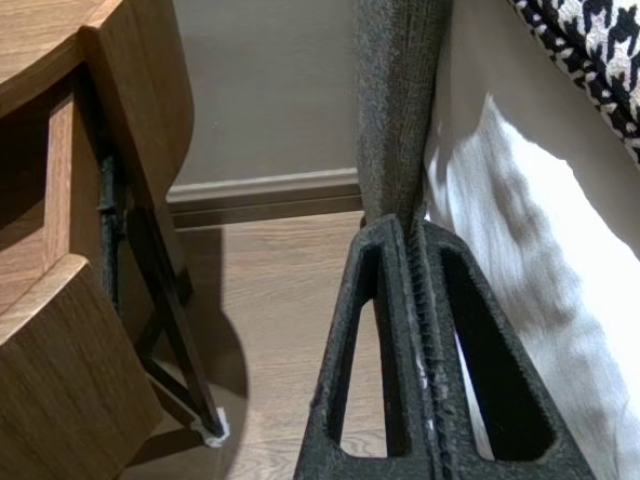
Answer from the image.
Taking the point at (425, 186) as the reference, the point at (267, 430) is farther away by 23.0cm.
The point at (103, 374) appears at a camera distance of 32.4cm.
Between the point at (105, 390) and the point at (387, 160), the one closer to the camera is the point at (105, 390).
